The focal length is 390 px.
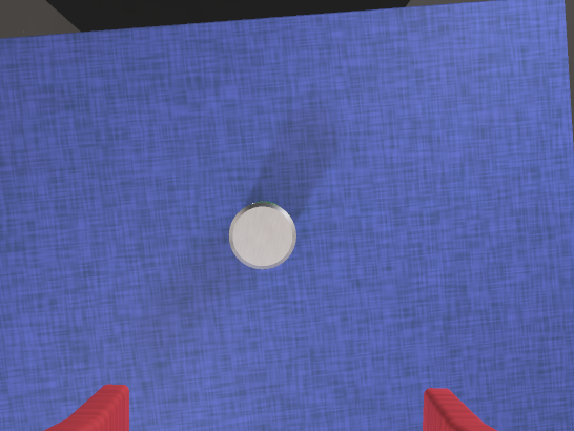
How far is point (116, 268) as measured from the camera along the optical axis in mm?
490

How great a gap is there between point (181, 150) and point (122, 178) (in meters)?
0.081

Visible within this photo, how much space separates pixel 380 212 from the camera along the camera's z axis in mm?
504

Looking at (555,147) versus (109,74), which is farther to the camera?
(555,147)

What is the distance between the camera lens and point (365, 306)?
1.671 feet

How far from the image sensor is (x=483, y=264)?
0.515 m

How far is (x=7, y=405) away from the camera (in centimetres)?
49.1

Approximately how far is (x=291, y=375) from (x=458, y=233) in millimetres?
288

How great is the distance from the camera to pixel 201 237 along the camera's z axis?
1.620 feet

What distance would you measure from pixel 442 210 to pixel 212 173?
11.85 inches

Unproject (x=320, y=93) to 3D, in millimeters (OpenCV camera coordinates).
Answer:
(42, -156, 493)

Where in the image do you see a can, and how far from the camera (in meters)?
[262, 235], 0.376 meters

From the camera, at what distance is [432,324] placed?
0.515 m

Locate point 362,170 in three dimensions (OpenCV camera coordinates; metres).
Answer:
(0.097, -0.058, 0.501)

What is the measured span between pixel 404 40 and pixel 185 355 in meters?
0.492

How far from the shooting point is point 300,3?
0.966 metres
